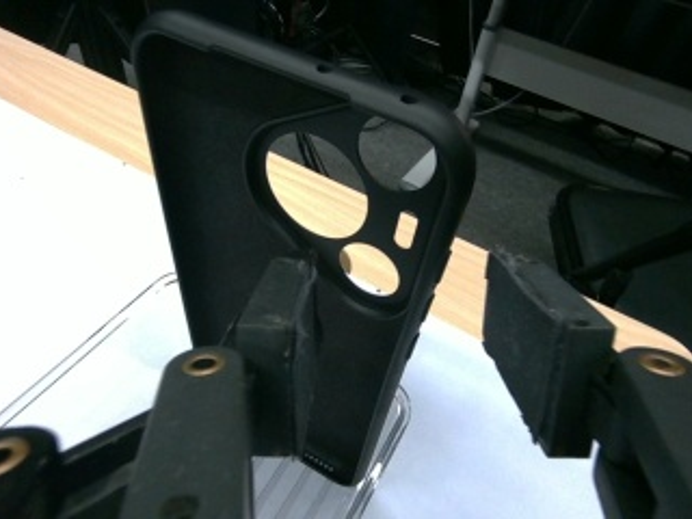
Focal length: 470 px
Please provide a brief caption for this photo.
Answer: Black phone case between gripper jaws
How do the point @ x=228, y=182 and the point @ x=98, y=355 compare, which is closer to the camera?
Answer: point @ x=228, y=182
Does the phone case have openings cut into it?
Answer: Yes, the phone case has several openings cut into it.
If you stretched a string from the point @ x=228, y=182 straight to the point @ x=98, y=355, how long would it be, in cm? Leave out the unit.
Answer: 15.4
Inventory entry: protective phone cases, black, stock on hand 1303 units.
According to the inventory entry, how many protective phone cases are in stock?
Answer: The inventory entry lists 1303 units in stock.
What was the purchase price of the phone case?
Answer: The price of the phone case cannot be determined from the photo.
